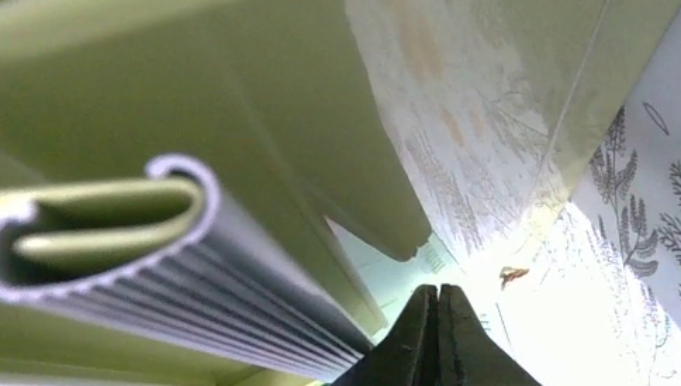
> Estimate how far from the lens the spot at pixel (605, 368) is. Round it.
Close to 19 cm.
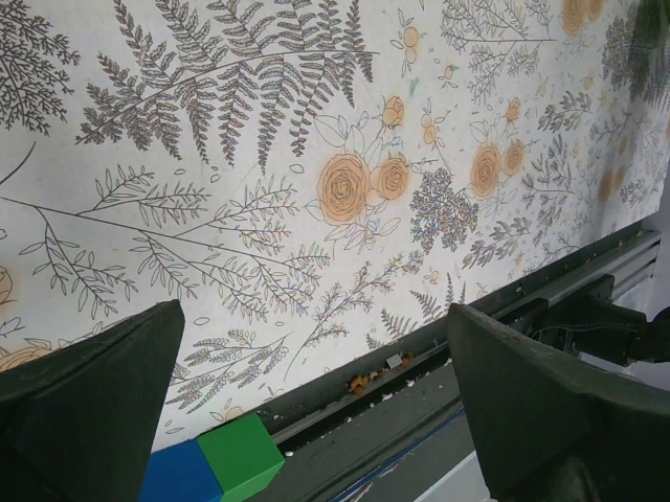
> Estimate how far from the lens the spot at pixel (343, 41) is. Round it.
Close to 23 cm.
